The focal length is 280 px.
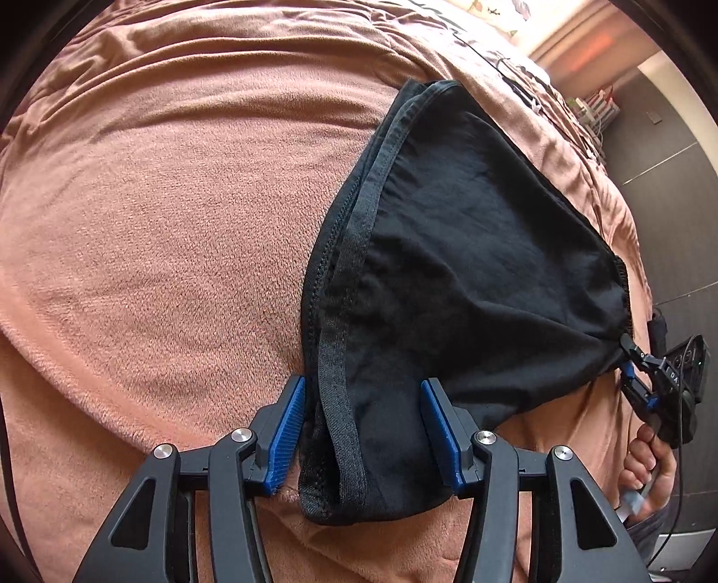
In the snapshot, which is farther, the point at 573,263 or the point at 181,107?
the point at 573,263

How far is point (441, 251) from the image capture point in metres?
0.14

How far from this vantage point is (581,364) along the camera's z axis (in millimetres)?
135

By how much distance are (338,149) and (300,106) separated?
4.5 centimetres

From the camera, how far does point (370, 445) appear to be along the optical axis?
0.350 feet

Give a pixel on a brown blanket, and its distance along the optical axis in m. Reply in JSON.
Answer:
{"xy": [157, 251], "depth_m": 0.098}

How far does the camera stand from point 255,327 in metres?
0.11

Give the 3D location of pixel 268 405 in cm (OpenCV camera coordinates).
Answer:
(-3.3, 3.4, 9.2)

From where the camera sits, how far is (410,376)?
122 millimetres

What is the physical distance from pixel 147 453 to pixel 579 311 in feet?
0.85

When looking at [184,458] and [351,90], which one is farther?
[351,90]

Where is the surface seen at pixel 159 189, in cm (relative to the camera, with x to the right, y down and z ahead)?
(-10.2, -6.2, 10.3)

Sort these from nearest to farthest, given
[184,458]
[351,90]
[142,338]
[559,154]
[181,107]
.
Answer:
[184,458] < [142,338] < [181,107] < [351,90] < [559,154]

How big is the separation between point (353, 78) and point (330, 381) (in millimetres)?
232

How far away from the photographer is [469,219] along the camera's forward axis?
0.522 feet

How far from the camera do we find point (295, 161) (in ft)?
0.44

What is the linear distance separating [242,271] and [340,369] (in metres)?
0.06

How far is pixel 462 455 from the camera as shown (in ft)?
0.23
